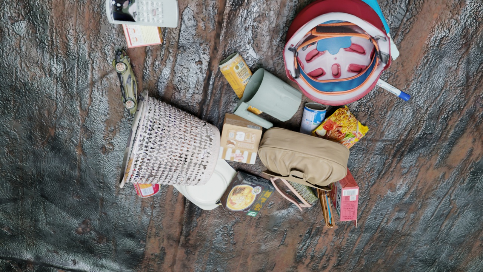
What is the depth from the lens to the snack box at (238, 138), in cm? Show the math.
Opposite edges: (241, 117), (233, 161)
Real span across the line of sight ≈ 11.1 cm
Span in pixels = sqrt((241 - 233)^2 + (161 - 117)^2) = 45 px
Focal length ≈ 350 px
Distance = focal length * real span / span in pixels = 350 * 11.1 / 45 = 86.3 cm
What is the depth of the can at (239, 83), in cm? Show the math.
Opposite edges: (225, 58), (262, 112)
Real span across the line of sight ≈ 15.3 cm
Span in pixels = sqrt((262 - 225)^2 + (112 - 58)^2) = 65 px
Distance = focal length * real span / span in pixels = 350 * 15.3 / 65 = 82.4 cm
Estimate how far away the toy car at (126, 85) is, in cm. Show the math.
Opposite edges: (117, 49), (135, 112)
Real span across the line of sight ≈ 15.1 cm
Span in pixels = sqrt((135 - 117)^2 + (112 - 49)^2) = 66 px
Distance = focal length * real span / span in pixels = 350 * 15.1 / 66 = 80.1 cm
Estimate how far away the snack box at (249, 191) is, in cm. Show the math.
Opposite edges: (258, 176), (235, 211)
Real span across the line of sight ≈ 11.2 cm
Span in pixels = sqrt((258 - 235)^2 + (211 - 176)^2) = 42 px
Distance = focal length * real span / span in pixels = 350 * 11.2 / 42 = 93.3 cm
